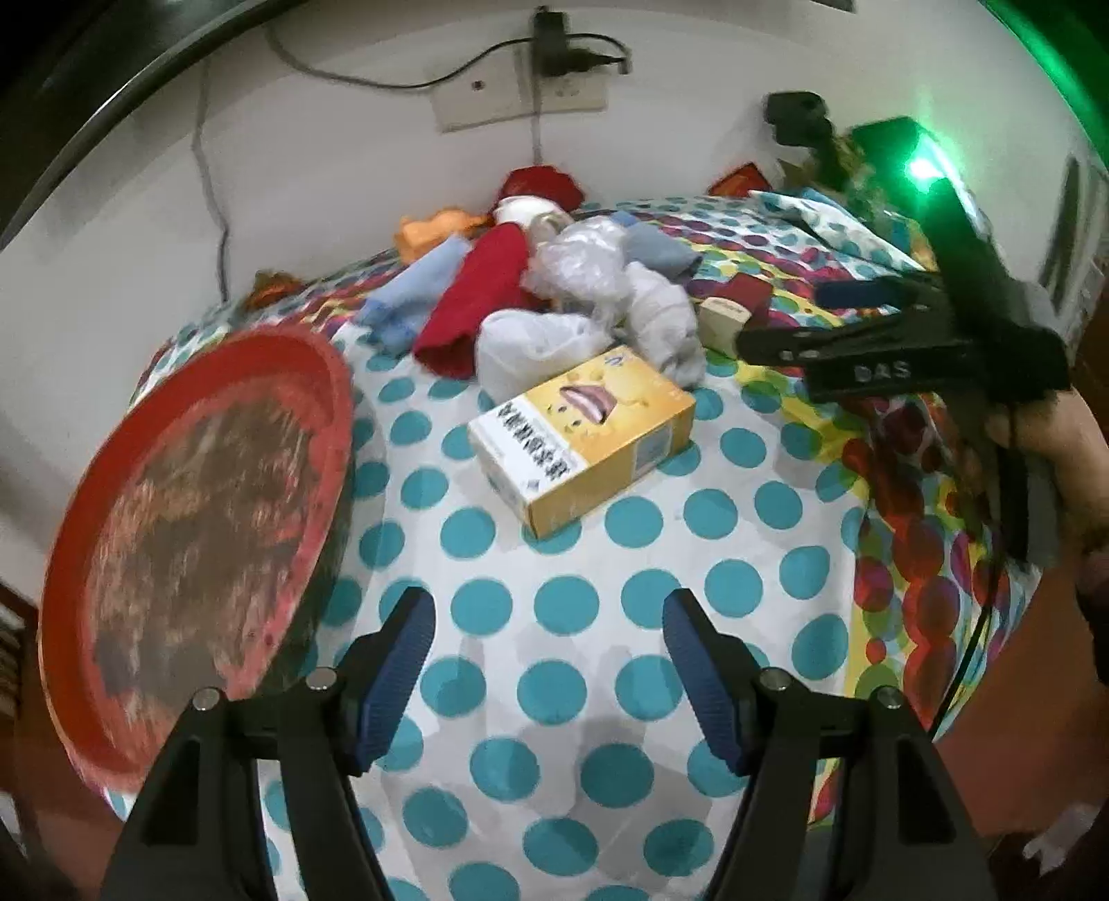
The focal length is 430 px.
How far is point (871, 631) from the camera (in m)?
0.129
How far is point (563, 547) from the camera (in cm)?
17.1
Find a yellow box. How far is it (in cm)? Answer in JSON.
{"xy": [581, 438], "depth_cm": 16.5}
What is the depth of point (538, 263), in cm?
20.4
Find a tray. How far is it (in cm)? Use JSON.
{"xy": [193, 528], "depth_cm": 19.8}
